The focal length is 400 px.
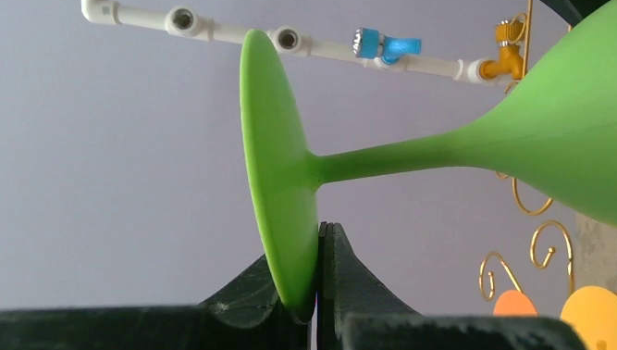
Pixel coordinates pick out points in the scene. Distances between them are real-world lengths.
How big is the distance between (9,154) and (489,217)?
0.889 metres

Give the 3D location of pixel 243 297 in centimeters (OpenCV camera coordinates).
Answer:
(-1.3, 2.4, 8.1)

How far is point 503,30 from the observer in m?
0.499

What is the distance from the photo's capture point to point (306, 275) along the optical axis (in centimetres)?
9.0

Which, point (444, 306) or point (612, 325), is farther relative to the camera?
point (444, 306)

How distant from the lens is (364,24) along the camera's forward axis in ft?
2.612

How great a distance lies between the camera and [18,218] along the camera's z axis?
0.727 metres

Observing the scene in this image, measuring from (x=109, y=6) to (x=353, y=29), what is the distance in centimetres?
43.2

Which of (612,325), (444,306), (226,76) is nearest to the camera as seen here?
(612,325)

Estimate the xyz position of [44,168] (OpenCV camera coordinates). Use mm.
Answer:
(-467, -11, 740)

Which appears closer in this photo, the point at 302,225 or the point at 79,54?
the point at 302,225

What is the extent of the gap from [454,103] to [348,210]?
12.23 inches

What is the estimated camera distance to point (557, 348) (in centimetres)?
3.1

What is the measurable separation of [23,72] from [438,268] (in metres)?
0.853

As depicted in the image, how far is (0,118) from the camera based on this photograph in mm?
755

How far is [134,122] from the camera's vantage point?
756 mm

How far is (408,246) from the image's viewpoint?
73.7 cm

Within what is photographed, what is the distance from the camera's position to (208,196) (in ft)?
2.433

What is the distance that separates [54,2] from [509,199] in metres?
0.965

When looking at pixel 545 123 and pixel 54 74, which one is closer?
pixel 545 123

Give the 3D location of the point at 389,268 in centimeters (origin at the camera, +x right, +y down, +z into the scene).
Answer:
(15.1, 17.3, 72.9)

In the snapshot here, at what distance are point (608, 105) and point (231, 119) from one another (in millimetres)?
718

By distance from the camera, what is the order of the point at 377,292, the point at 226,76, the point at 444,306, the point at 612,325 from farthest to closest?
the point at 226,76
the point at 444,306
the point at 612,325
the point at 377,292
